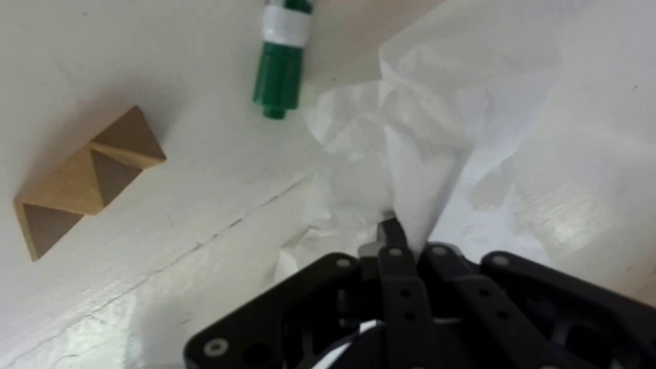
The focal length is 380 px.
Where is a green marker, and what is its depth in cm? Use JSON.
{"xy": [288, 46], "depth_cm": 14.9}
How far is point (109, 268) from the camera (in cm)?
17.2
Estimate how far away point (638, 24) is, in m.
0.188
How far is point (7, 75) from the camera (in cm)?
13.3
